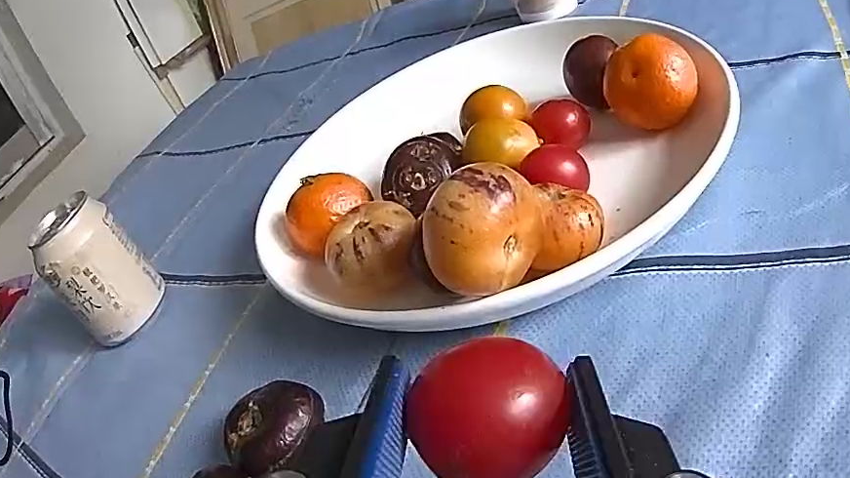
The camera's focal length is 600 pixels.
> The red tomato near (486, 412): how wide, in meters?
Around 0.032 m
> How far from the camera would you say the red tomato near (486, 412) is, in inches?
Around 4.1 in
